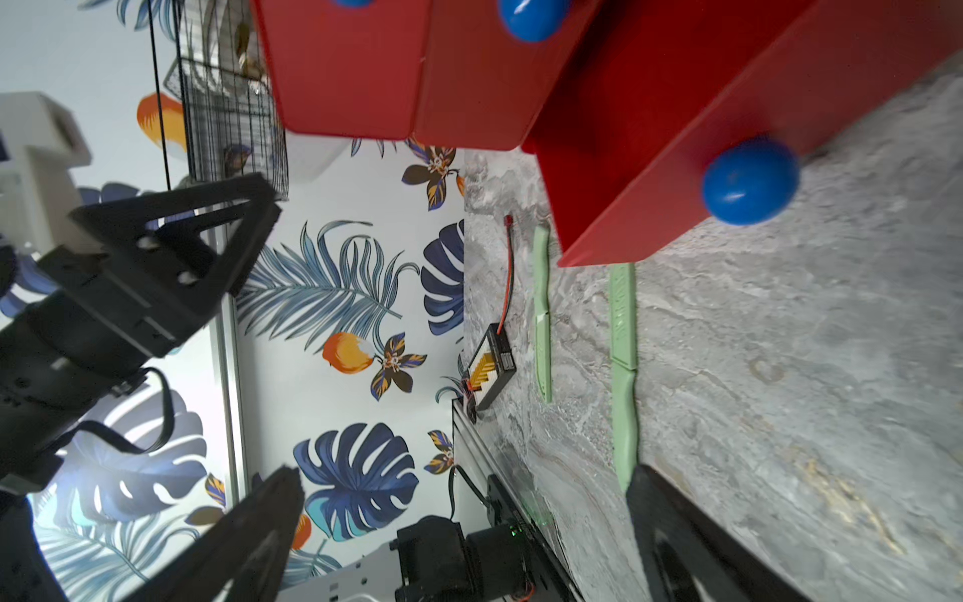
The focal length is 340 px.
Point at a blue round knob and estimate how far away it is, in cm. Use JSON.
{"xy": [750, 182], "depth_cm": 12.3}
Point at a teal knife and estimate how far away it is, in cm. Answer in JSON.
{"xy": [539, 247], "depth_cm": 34.2}
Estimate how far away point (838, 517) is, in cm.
14.1
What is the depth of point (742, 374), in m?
0.173
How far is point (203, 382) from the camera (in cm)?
53.5
